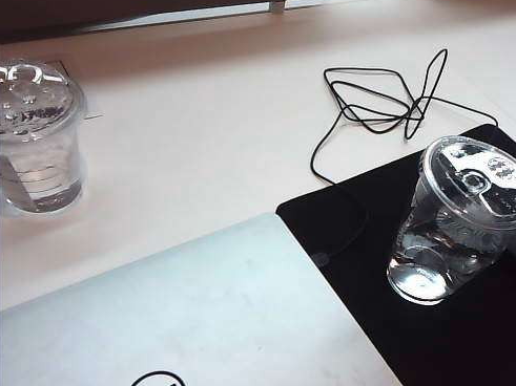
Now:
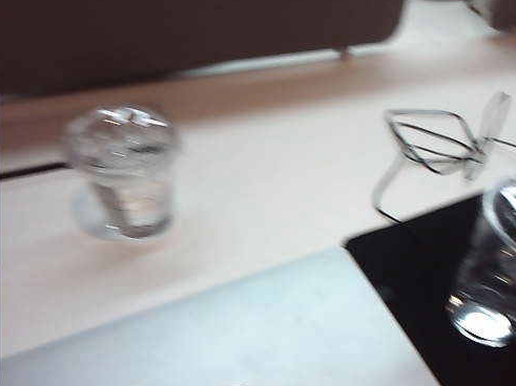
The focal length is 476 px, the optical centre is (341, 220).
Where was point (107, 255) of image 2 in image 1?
[6, 231]
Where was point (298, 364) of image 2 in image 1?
[228, 340]
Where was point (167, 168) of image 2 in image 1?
[68, 132]
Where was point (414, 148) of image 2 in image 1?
[352, 107]
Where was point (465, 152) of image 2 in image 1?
[403, 110]
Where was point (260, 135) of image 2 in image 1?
[182, 95]
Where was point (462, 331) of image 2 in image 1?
[401, 294]
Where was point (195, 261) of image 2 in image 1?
[110, 234]
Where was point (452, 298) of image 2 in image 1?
[391, 260]
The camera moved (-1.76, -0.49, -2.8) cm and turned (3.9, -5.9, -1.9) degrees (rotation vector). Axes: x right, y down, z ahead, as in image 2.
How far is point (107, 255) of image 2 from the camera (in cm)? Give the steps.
Same point in image 1: (6, 231)
Lens distortion: small
With the camera's turn undone = (6, 231) rotated by (-3.9, 5.9, 1.9) degrees = (73, 252)
Parallax in x = 73 - 107 = -34 px
Pixels from centre = 73 - 341 = -268 px
Depth = (focal length × move right - pixels from centre × move ahead) / parallax = (476 × (-1.76) - (-268) × (-2.8)) / (-34) = (-837.76 - 750.4) / (-34) = -1588.16 / (-34) = 46.7 cm
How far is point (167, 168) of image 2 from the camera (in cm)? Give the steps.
Same point in image 1: (68, 132)
Lens distortion: small
With the camera's turn undone = (68, 132) rotated by (-3.9, 5.9, 1.9) degrees = (134, 161)
Parallax in x = 134 - 167 = -33 px
Pixels from centre = 134 - 341 = -207 px
Depth = (focal length × move right - pixels from centre × move ahead) / parallax = (476 × (-1.76) - (-207) × (-2.8)) / (-33) = (-837.76 - 579.6) / (-33) = -1417.36 / (-33) = 43.0 cm
